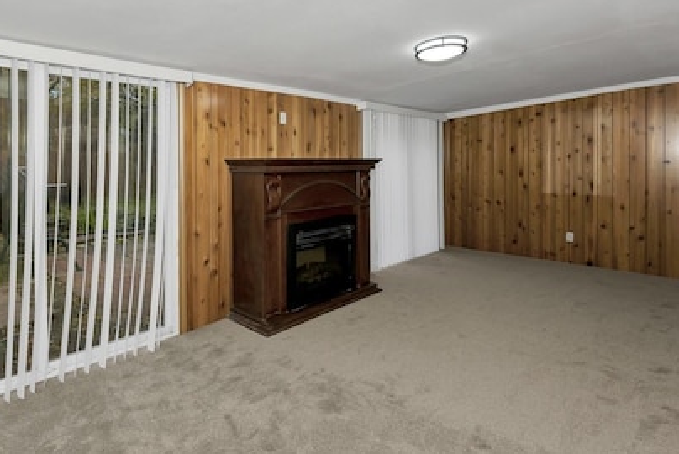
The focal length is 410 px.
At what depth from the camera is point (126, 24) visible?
2.12 meters

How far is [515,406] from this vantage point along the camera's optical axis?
2.43 metres

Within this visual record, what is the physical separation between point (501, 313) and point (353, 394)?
1.89 meters

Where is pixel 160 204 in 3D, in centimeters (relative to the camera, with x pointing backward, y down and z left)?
(-308, -19, 141)

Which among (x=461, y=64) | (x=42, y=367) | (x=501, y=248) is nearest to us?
(x=42, y=367)

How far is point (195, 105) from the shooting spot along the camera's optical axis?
129 inches

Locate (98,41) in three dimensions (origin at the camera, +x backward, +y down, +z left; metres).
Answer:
(-2.36, -1.18, 1.53)

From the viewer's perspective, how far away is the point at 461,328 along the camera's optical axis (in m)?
3.51

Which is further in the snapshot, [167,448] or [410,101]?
[410,101]

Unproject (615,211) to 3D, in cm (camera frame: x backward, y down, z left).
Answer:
(-518, -23, -324)

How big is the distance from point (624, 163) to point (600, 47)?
2.38 metres

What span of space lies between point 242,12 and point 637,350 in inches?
134

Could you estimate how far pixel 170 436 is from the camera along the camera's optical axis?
209 cm

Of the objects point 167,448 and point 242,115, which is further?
point 242,115

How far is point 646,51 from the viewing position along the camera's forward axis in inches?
132

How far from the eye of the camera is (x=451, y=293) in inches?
174

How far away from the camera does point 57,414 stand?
224 cm

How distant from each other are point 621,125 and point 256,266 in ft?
14.8

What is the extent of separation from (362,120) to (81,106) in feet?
10.7

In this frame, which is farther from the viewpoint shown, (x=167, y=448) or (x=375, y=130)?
(x=375, y=130)

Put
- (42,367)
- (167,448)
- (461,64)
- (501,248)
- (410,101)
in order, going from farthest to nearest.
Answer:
(501,248), (410,101), (461,64), (42,367), (167,448)

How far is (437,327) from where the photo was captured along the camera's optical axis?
3542 millimetres

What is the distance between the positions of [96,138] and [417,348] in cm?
273
